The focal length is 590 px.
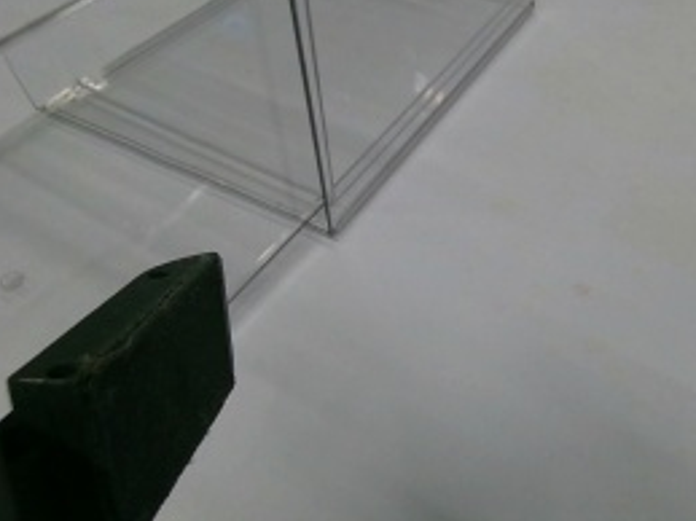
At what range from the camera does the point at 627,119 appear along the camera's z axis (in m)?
0.237

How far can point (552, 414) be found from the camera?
159 mm

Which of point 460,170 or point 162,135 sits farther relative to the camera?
point 162,135

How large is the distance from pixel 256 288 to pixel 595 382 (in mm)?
111

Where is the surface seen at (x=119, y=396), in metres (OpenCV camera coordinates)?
(-0.025, 0.015, 0.068)

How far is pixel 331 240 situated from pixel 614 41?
184mm

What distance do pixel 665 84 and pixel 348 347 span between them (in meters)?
0.193

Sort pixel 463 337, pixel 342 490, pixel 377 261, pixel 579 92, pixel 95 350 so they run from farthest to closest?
1. pixel 579 92
2. pixel 377 261
3. pixel 463 337
4. pixel 342 490
5. pixel 95 350

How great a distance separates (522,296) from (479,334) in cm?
2.1

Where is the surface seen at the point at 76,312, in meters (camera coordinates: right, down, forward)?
(-0.086, 0.017, 0.200)

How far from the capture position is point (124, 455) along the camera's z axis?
69 millimetres

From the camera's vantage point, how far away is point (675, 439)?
0.150 m

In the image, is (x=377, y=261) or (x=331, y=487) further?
(x=377, y=261)

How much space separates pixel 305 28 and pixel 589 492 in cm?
13.9

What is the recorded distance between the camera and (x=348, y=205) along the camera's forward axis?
213 mm

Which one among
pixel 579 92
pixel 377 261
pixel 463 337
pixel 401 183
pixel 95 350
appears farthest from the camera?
pixel 579 92

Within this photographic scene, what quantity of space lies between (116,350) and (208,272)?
2.1cm

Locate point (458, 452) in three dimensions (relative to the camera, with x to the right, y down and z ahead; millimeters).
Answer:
(30, 52, 155)

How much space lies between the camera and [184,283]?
3.22 inches

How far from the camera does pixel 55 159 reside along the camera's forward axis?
0.252m

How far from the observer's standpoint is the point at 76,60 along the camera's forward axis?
26.3 centimetres

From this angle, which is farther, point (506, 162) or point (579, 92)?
point (579, 92)

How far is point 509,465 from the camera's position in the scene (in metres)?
0.151
